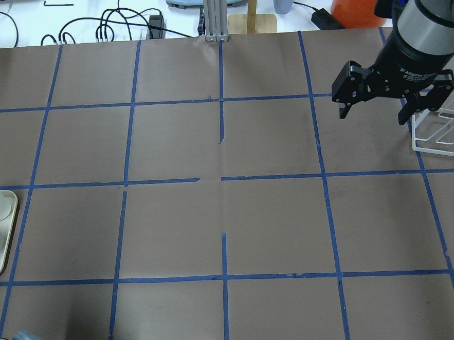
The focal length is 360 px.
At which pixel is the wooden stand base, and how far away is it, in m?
(251, 22), 1.139 m
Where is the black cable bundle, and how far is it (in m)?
(153, 21), 1.215 m
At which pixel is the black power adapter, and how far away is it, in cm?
(323, 19), 115.6 cm
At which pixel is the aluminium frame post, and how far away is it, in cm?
(216, 11), 97.1 cm
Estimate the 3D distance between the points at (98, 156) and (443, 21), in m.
0.79
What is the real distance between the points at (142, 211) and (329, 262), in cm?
44.5
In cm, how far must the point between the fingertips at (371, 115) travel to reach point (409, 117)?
5.3
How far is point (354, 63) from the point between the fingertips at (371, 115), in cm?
12.0
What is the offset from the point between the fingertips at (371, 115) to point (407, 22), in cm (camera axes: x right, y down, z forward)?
-3.9, -6.6, -18.0
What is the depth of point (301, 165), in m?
0.89
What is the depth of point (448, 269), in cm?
76.8
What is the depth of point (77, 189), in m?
0.90
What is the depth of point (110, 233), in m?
0.84
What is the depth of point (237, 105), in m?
0.97
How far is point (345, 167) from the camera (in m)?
0.88
